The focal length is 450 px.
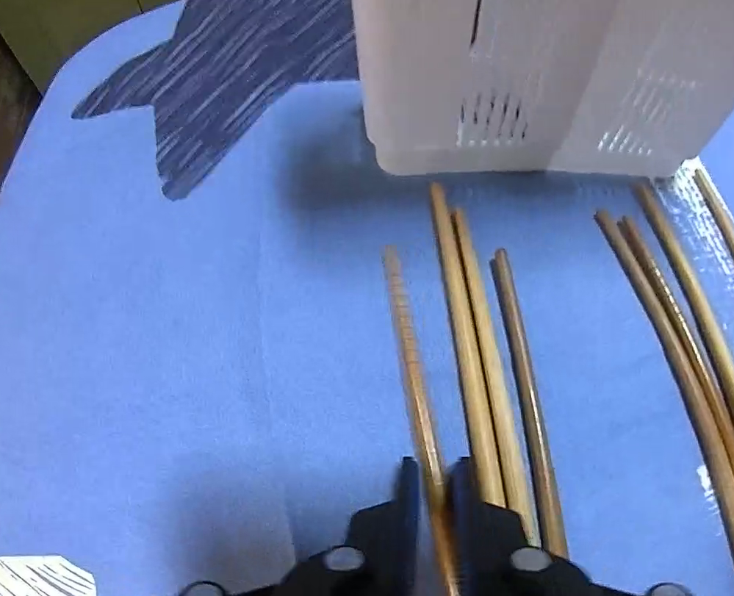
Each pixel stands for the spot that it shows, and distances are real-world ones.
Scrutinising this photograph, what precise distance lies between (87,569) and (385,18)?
0.652 feet

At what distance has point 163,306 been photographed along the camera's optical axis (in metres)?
0.157

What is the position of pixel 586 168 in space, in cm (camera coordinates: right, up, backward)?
(8.4, 5.4, -15.9)

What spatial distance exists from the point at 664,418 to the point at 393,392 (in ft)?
0.302

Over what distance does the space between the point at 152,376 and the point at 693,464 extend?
190mm

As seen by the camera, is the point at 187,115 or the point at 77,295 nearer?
the point at 77,295

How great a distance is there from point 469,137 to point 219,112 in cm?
12.2

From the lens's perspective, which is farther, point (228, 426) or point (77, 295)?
point (77, 295)

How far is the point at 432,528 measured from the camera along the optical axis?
117mm

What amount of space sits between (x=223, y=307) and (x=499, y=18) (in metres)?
0.125

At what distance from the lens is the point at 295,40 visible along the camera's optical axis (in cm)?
21.7

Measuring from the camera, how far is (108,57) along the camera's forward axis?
24.6cm

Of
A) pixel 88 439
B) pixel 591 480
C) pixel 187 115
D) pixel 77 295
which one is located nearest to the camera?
pixel 591 480

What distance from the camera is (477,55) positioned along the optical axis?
11.3cm

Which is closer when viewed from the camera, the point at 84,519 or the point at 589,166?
the point at 84,519

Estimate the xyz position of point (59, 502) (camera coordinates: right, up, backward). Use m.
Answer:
(-0.121, -0.070, -0.130)

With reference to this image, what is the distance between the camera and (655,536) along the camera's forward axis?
0.107m

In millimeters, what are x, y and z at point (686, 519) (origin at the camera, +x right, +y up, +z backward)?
(104, -71, -108)

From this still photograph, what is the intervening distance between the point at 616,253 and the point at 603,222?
0.52 inches

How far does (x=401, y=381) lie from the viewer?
5.39 inches

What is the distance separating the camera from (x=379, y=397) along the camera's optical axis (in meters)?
0.135

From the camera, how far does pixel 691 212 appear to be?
0.155m

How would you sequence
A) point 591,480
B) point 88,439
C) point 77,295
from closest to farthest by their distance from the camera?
1. point 591,480
2. point 88,439
3. point 77,295
